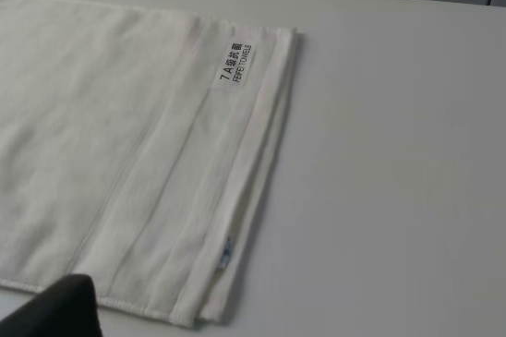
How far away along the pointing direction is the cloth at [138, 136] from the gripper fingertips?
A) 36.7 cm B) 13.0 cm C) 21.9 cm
A
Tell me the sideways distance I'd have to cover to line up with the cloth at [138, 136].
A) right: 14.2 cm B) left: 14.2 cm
B
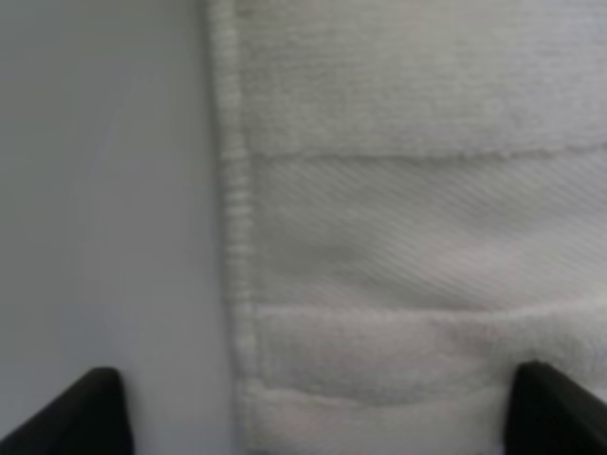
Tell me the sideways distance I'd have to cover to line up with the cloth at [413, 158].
Right: 1.4 cm.
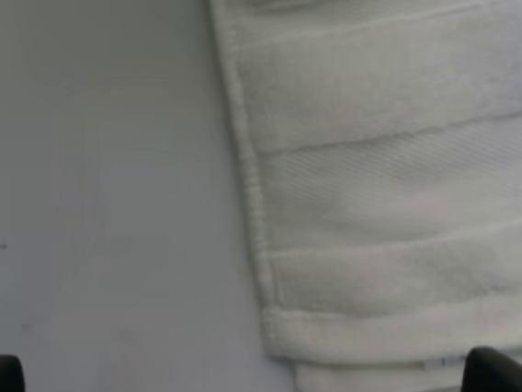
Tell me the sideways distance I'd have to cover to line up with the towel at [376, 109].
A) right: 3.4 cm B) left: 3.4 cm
A
